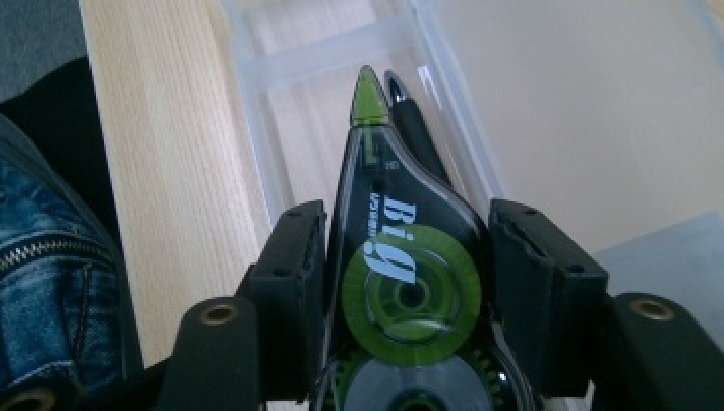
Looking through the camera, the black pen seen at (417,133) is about 16.4 centimeters away.
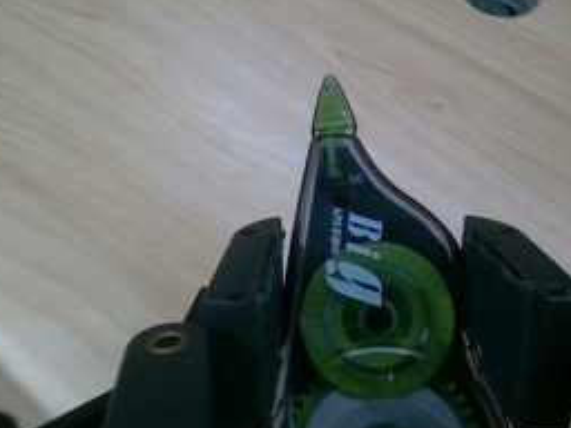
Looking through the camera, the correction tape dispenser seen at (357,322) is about 8.1 centimeters away.
